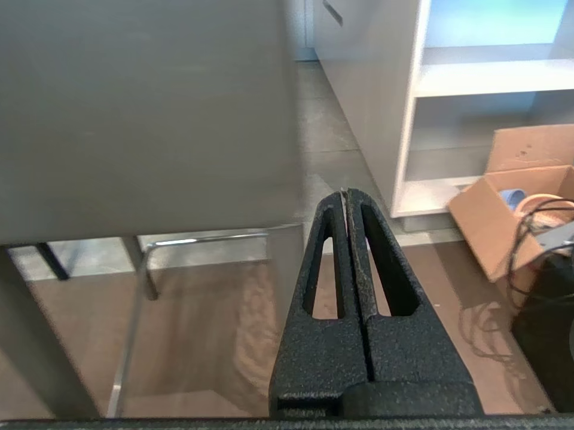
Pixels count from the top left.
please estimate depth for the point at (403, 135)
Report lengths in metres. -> It's roughly 0.887 m from the lens.
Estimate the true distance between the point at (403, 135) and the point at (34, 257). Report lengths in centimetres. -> They're about 107.9 cm apart.
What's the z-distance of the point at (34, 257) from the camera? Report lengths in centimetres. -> Roughly 115.4 cm from the viewpoint.
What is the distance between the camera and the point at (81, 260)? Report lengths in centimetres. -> 113.3 cm.
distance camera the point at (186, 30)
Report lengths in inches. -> 10.6 in, roughly.
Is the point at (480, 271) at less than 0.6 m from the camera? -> no
